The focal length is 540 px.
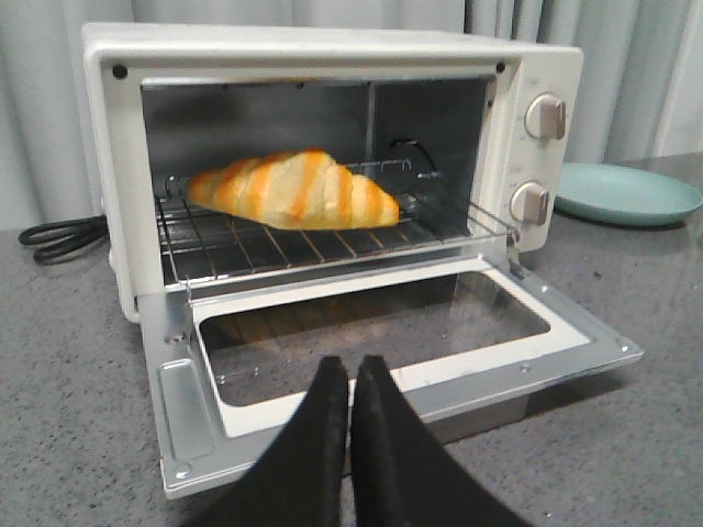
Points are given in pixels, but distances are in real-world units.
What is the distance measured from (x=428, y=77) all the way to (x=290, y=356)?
219mm

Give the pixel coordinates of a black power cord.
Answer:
[55, 235]

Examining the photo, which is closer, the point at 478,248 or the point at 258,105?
the point at 478,248

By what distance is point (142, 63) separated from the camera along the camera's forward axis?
0.967 ft

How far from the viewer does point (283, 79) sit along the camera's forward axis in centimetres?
33.6

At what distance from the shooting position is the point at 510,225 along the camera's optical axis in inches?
18.07

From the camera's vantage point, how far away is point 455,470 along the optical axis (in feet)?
0.238

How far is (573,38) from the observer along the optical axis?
791 millimetres

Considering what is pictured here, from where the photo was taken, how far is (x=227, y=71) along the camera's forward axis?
0.319 metres

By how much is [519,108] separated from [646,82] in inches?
23.89

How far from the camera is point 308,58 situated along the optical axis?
0.335m

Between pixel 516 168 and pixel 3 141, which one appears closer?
pixel 516 168

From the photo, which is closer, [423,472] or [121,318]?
[423,472]

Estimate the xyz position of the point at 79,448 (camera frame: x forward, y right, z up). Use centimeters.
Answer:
(30.4, -15.1, -11.5)

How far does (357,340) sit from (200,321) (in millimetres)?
115

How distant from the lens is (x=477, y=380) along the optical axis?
30.8 centimetres

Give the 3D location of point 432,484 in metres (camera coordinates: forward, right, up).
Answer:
(0.068, 0.010, -0.031)

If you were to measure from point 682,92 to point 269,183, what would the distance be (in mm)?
838
